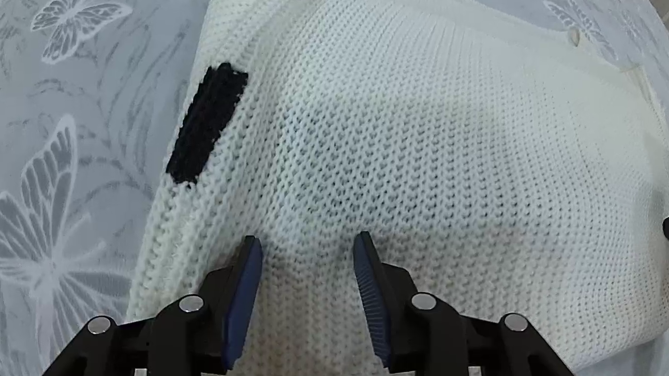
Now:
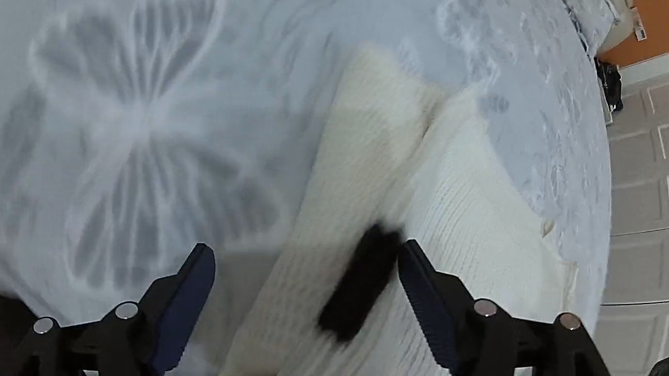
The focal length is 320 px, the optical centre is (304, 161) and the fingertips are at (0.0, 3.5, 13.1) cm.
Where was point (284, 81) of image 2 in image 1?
[140, 170]
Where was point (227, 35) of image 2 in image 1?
[85, 158]
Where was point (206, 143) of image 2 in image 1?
[95, 266]
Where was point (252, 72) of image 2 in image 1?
[110, 179]
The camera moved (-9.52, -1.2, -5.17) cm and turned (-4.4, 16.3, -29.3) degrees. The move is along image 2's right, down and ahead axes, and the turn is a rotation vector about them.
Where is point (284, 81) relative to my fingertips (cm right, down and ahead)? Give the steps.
Same point in image 1: (140, 170)
Lens distortion: large, but it mostly cancels out here
With the camera's turn undone = (140, 170) rotated by (4.4, -16.3, 29.3) degrees = (31, 19)
Disparity in x = 31 − 284 = -253 px
Pixels from centre = 31 − 304 = -273 px
Depth = (focal length × move right − pixels from centre × move ahead) ÷ disparity = (320 × (-9.52) − (-273) × (-5.17)) ÷ (-253) = (-3046.4 − 1411.41) ÷ (-253) = -4457.81 ÷ (-253) = 17.6 cm
Right of the camera = (x − centre x) × depth ÷ focal length = (284 − 304) × 17.6 ÷ 320 = -1.1 cm
Down from the camera = (y − centre y) × depth ÷ focal length = (81 − 161) × 17.6 ÷ 320 = -4.4 cm
From the fingertips = (right, down, depth) − fingertips = (-1.1, -4.4, 17.6) − (0.0, 3.5, 13.1) = (-1.1, -7.9, 4.5) cm
Would the fingertips close on that exact spot? no
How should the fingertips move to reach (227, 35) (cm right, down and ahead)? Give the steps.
Same point in image 1: (85, 158)
Lens distortion: too large to triangulate
Depth by eye ≈ 15.5 cm
Right of the camera ≈ -4.0 cm
Down from the camera ≈ -6.6 cm
From the fingertips = (right, down, depth) − fingertips = (-4.0, -6.6, 15.5) − (0.0, 3.5, 13.1) = (-4.0, -10.1, 2.4) cm
Would the fingertips close on that exact spot? no
